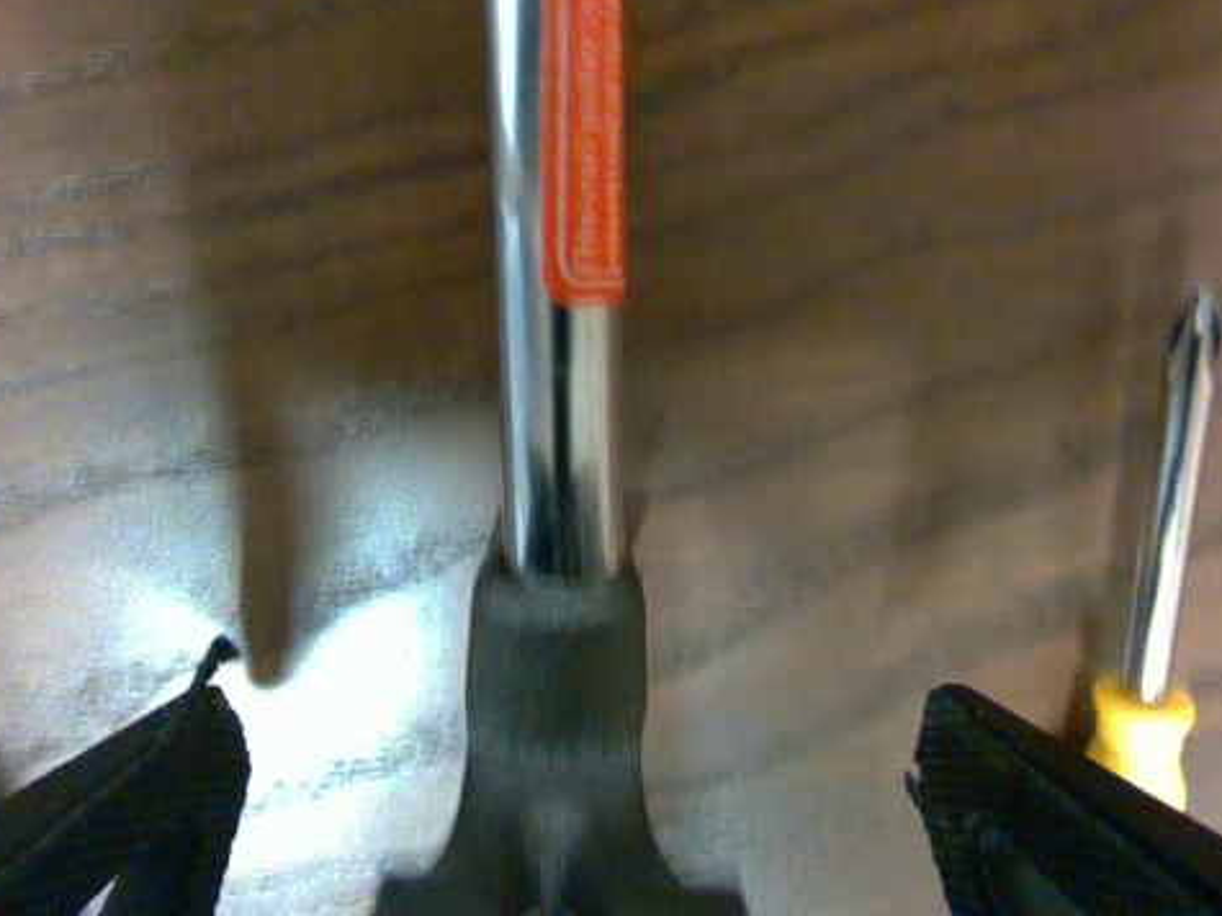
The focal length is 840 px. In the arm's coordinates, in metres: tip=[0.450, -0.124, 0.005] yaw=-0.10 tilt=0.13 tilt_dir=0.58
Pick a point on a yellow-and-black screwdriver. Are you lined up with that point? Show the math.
Yellow-and-black screwdriver: pixel (1143, 706)
Spot straight below the gripper: (562, 683)
Gap right in the picture ≈ 0.071 m
Gap up in the picture ≈ 0.000 m
Picture right, in the arm's axes = (cos(yaw), sin(yaw)) = (cos(-0.10), sin(-0.10)) = (0.995, -0.100)
Picture up, in the arm's axes = (-sin(yaw), cos(yaw)) = (0.100, 0.995)
Move = gap right × picture right + gap up × picture up = 0.071 × (0.995, -0.100) + 0.000 × (0.100, 0.995) = (0.071, -0.007) m
Goal = tip + move = (0.450, -0.124) + (0.071, -0.007) = (0.521, -0.131) m
Length of the move = √(0.071² + (-0.007)²) = 0.071 m
Lined up (within 0.02 m)? 0.071 ≥ 0.02, so no
